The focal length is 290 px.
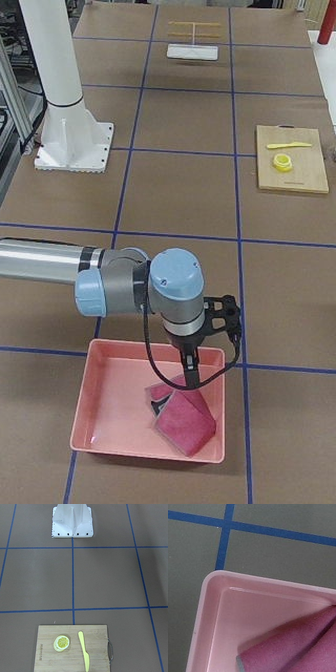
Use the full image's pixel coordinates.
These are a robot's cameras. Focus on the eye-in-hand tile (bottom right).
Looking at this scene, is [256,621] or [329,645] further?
[256,621]

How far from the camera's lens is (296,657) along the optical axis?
33.6 centimetres

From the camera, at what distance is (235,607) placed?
348mm

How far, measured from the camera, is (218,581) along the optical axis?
0.913 ft

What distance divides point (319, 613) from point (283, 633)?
0.168ft

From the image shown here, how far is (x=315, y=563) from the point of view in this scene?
0.358 m

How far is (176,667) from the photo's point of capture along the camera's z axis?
347mm

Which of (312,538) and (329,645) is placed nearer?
(329,645)

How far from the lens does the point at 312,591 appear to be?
0.261 m

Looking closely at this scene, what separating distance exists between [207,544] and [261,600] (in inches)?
3.67

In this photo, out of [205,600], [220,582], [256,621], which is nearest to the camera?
[205,600]

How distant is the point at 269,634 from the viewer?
0.350m

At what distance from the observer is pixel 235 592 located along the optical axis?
34.7 cm

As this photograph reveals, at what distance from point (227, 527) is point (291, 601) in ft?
0.389

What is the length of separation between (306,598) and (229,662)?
116 millimetres

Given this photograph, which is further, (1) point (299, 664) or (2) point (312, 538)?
(2) point (312, 538)

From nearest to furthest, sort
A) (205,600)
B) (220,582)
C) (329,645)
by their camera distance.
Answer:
(205,600) < (220,582) < (329,645)

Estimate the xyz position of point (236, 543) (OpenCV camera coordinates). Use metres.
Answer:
(-0.019, -0.055, 0.354)

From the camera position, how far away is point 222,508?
1.161 feet

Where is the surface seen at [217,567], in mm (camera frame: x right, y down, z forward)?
(-41, -25, 353)

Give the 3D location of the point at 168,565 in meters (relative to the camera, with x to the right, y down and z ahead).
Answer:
(-0.098, -0.027, 0.350)

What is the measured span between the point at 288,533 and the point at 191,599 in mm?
141
